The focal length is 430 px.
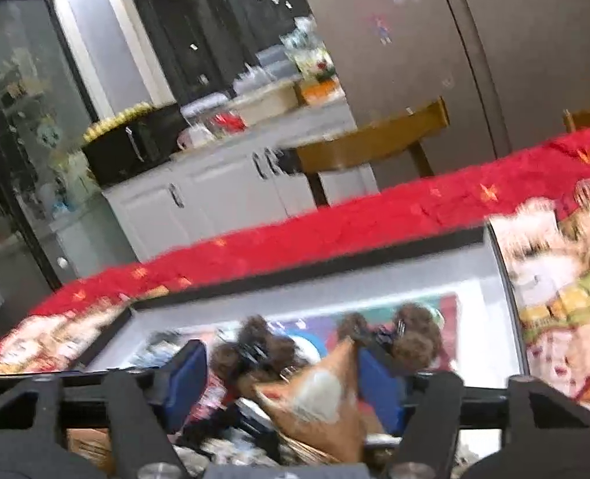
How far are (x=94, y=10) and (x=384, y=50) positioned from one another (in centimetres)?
183.5

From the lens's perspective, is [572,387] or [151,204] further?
[151,204]

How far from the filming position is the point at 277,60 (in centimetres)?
189.4

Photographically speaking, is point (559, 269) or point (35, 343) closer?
point (559, 269)

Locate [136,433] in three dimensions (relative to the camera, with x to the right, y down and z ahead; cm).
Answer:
(-2.8, 3.4, 6.7)

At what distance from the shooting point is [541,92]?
3.550ft

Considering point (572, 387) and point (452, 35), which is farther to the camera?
point (452, 35)

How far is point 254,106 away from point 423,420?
1.823m

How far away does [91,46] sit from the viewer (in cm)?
214.7

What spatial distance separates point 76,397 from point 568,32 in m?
1.398

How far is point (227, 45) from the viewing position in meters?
2.089

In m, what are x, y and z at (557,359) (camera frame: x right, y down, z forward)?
(0.134, 0.060, 0.185)

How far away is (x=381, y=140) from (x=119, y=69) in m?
1.833

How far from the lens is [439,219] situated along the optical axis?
0.384 meters

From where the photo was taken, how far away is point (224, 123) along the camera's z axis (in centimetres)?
194.1

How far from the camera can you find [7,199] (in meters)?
1.646

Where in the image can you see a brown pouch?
(322, 399)

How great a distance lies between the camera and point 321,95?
1.756 meters
